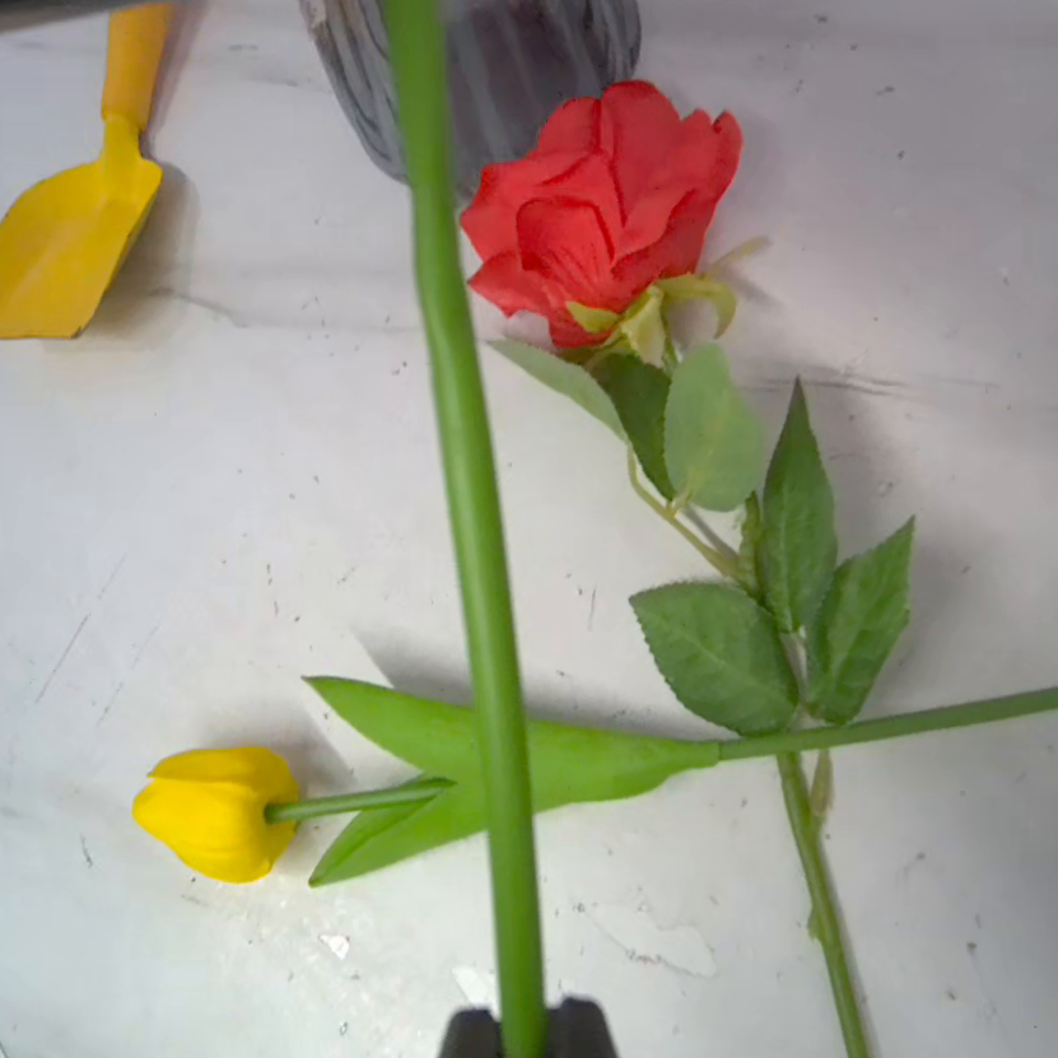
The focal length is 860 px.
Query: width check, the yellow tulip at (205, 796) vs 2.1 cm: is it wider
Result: yes
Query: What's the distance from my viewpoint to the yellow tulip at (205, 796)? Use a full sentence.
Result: The yellow tulip at (205, 796) is at a depth of 9.2 in.
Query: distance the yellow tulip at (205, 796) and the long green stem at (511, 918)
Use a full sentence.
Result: The long green stem at (511, 918) lies at a distance from the yellow tulip at (205, 796) of about 6.9 in.
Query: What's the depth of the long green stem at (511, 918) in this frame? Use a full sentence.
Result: The z-distance from the camera to the long green stem at (511, 918) is 3.2 in.
